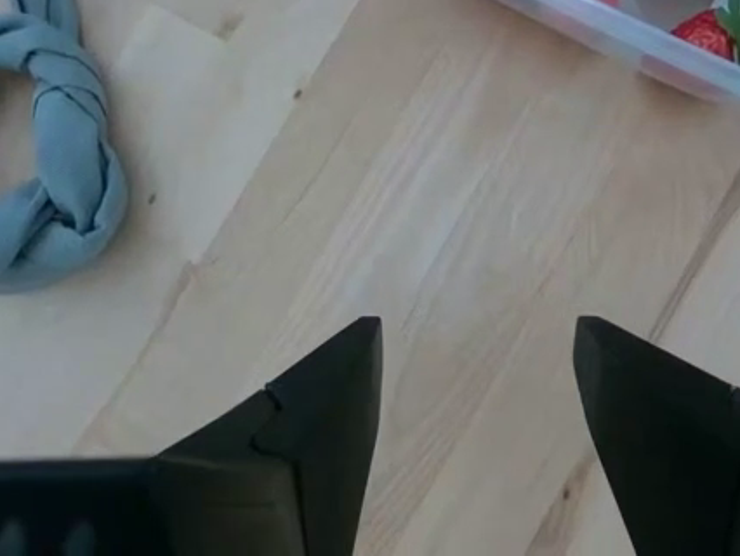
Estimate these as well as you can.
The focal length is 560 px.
> If something struck the grey-blue cloth seen at (0,245) on its right as seen in the photo, would the grey-blue cloth seen at (0,245) move toward the middle or the edge of the frame?
the edge
> Taking min over x of the image's centre point and the small strawberry seen at (726,32), which would be picked, the object or the centre?
the centre
> Suppose the left side of the image were blacked out. Would the small strawberry seen at (726,32) be hidden?
no
